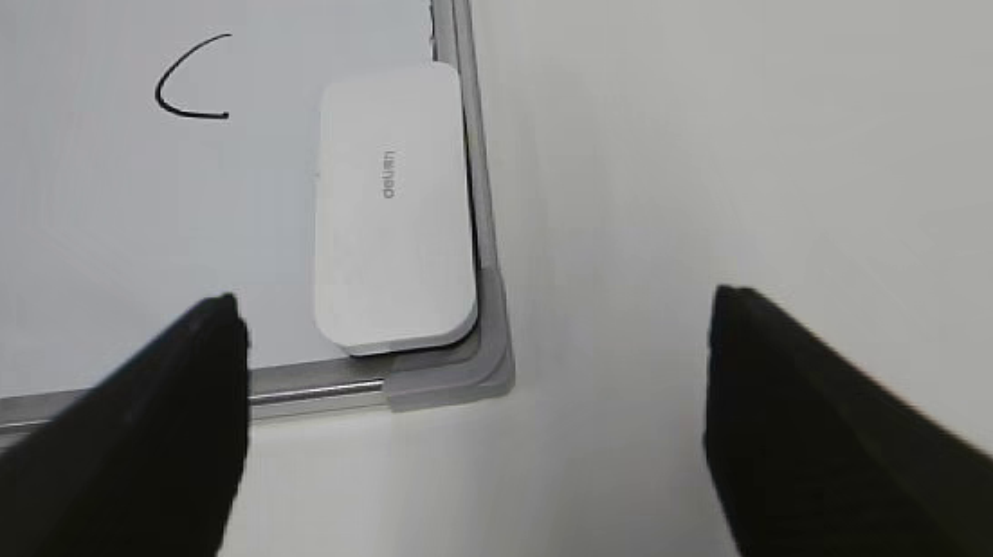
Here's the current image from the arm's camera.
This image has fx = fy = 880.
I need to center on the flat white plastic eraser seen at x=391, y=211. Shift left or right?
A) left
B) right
A) left

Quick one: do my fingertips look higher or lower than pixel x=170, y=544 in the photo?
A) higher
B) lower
A) higher

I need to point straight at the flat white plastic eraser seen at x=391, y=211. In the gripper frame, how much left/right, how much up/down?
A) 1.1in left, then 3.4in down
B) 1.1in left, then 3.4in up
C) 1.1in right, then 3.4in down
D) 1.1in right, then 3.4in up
A) 1.1in left, then 3.4in down

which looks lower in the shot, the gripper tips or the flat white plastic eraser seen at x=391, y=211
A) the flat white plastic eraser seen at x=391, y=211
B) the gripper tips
B) the gripper tips

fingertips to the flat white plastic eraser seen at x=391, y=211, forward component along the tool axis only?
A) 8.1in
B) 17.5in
A) 8.1in

